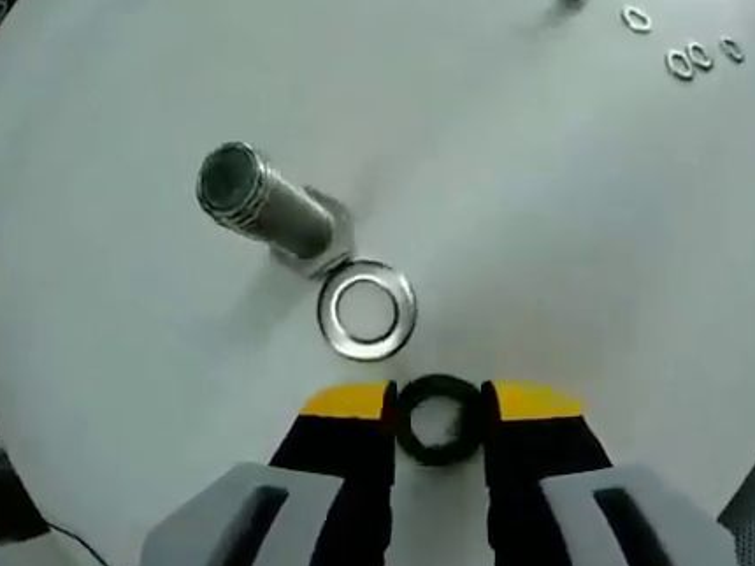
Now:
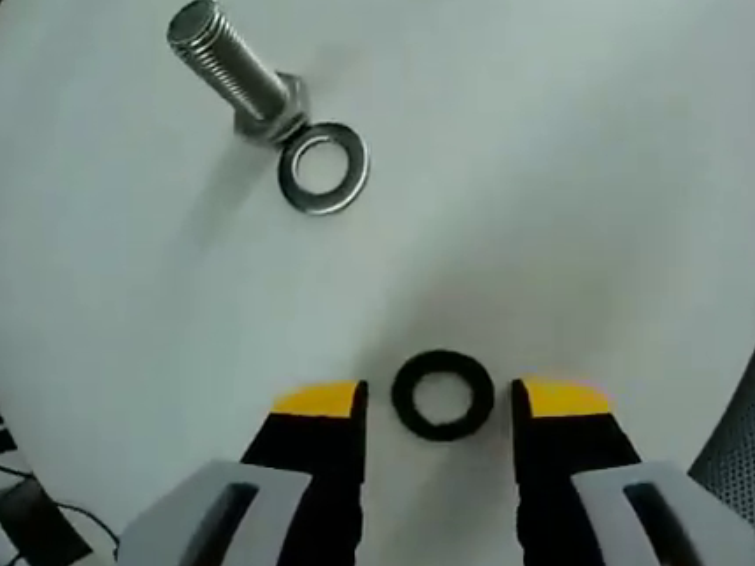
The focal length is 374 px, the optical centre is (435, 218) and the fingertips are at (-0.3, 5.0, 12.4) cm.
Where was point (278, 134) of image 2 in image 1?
[319, 270]
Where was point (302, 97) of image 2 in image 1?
[346, 229]
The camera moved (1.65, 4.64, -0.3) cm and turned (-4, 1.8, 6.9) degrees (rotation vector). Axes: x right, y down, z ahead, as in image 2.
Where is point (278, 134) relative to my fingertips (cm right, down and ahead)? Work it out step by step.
Same point in image 1: (319, 270)
Lens distortion: small
With the camera's turn undone = (319, 270) rotated by (4, -1.8, -6.9) degrees = (313, 258)
Disparity in y = 258 - 134 = 124 px
Pixels from centre = 258 - 218 = 40 px
Depth = (focal length * move down - pixels from centre * move ahead) / disparity = (374 * 4.64 - 40 * (-0.3)) / 124 = (1735.36 - (-12)) / 124 = 1747.36 / 124 = 14.1 cm
Right of the camera ~ -6.4 cm
Down from the camera ~ -3.4 cm
From the fingertips = (right, down, depth) - fingertips = (-6.4, -3.4, 14.1) - (-0.3, 5.0, 12.4) = (-6.1, -8.4, 1.7) cm
If I closed now, would that point be between the fingertips? no
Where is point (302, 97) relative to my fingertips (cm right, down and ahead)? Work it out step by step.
Same point in image 1: (346, 229)
Lens distortion: too large to triangulate
Estimated depth ~ 13.6 cm
Right of the camera ~ -5.2 cm
Down from the camera ~ -4.8 cm
From the fingertips = (right, down, depth) - fingertips = (-5.2, -4.8, 13.6) - (-0.3, 5.0, 12.4) = (-4.9, -9.8, 1.2) cm
If I closed now, would that point be between the fingertips? no
